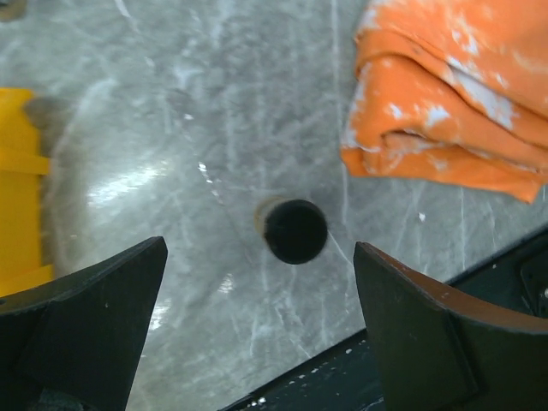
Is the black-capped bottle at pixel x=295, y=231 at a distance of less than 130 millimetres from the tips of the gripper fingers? Yes.
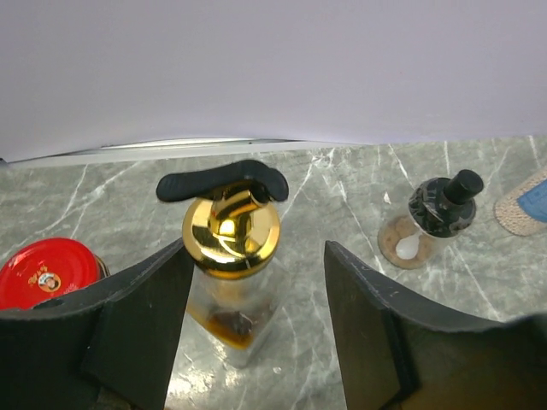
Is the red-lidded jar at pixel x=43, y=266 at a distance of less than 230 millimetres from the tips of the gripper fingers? Yes.
